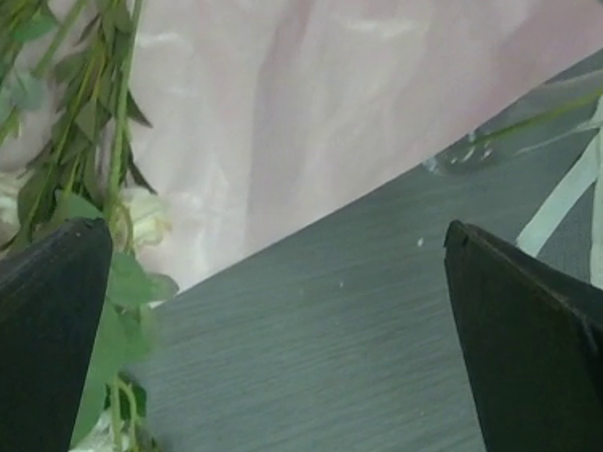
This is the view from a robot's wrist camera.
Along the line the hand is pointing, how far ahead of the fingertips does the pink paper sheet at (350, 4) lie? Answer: Roughly 32.3 cm.
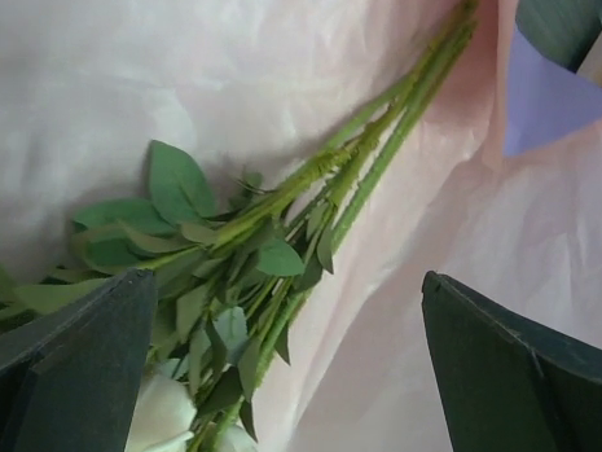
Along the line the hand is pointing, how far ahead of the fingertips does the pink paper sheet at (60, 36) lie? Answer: Roughly 8.2 cm.
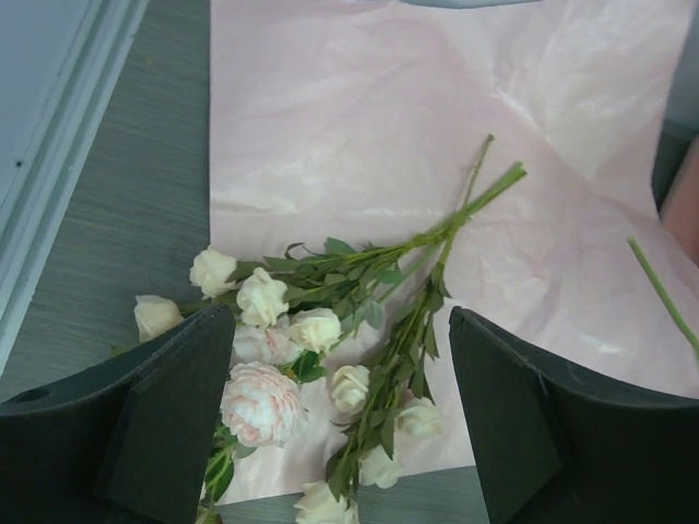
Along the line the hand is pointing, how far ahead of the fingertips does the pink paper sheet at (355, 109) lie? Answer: Roughly 35.9 cm.
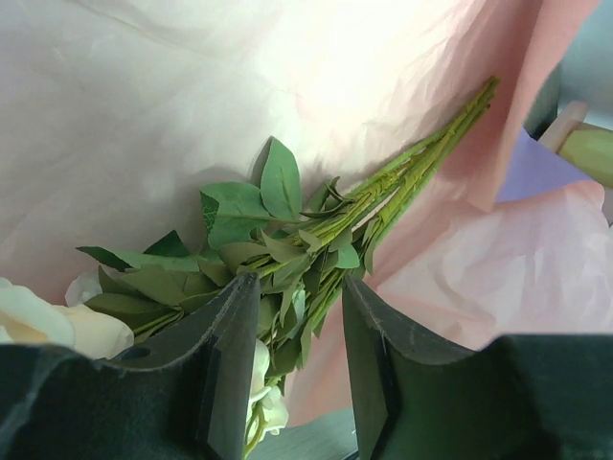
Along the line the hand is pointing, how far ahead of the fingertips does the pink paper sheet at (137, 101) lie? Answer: Roughly 3.8 cm.
